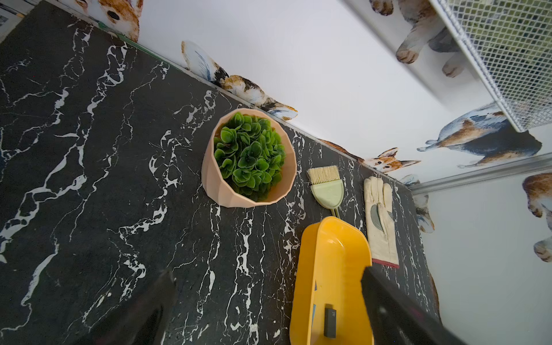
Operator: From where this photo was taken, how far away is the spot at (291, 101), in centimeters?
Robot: 46.8 cm.
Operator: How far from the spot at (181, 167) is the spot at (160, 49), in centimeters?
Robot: 23.7 cm.
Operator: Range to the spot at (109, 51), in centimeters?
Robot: 32.4 cm.
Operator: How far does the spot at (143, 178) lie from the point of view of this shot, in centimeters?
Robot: 29.5 cm.
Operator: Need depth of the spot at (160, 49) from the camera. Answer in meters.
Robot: 0.385 m.
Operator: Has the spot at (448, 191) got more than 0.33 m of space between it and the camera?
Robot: Yes.
